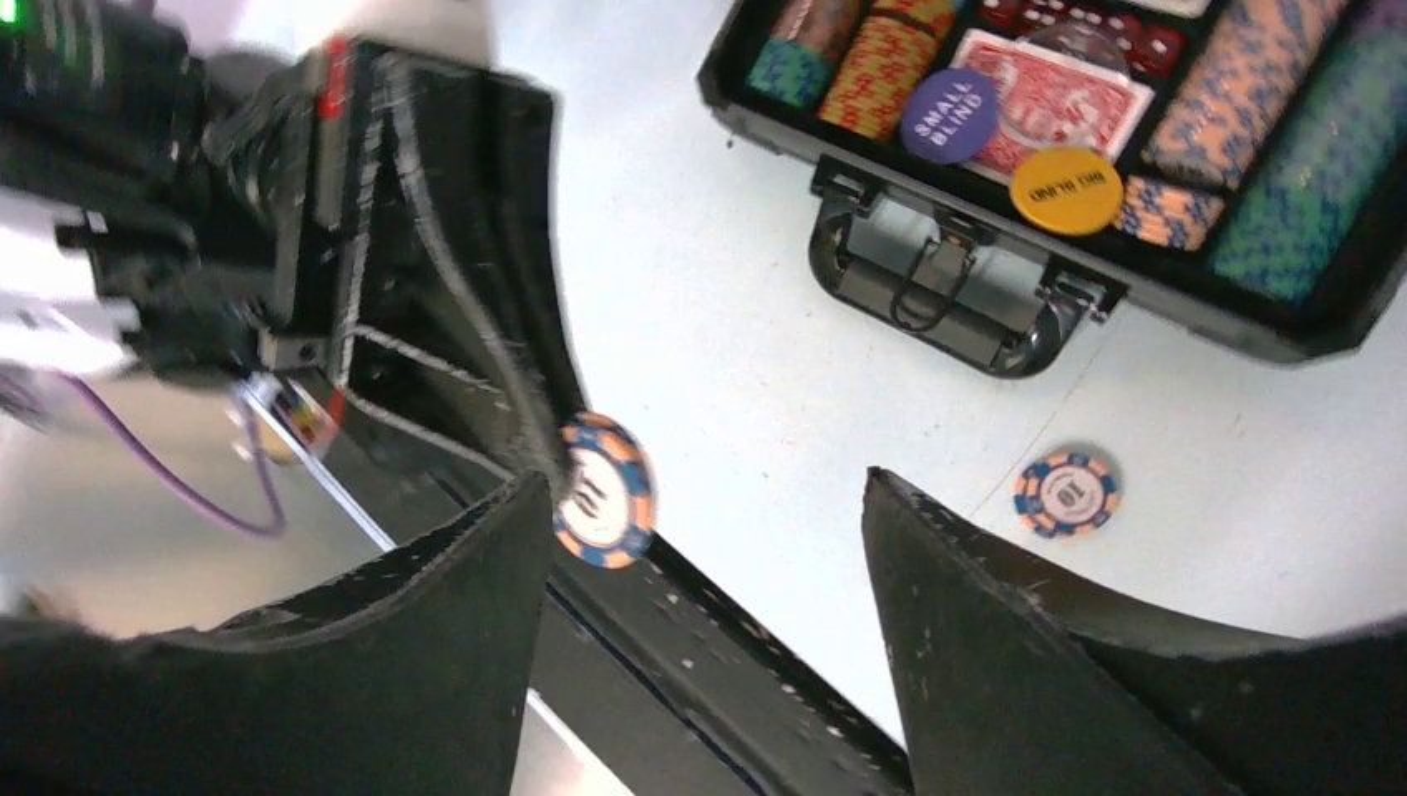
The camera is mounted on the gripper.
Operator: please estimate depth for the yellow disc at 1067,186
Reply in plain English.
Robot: Along the camera's viewing axis, the yellow disc at 1067,186 is 12.8 inches out.
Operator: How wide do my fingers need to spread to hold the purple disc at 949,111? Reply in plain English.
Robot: The width across the purple disc at 949,111 works out to 1.8 inches.
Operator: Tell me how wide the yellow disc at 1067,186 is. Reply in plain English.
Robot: The span of the yellow disc at 1067,186 from edge to edge is 1.9 inches.
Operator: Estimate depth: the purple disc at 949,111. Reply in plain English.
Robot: The camera sees the purple disc at 949,111 at a depth of 13.7 inches.
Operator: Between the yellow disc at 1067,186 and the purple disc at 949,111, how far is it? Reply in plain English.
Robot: In the real scene, the purple disc at 949,111 and the yellow disc at 1067,186 are separated by 2.7 inches, point to point.
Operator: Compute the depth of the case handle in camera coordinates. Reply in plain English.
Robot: The range from the camera to the case handle is 14.4 inches.
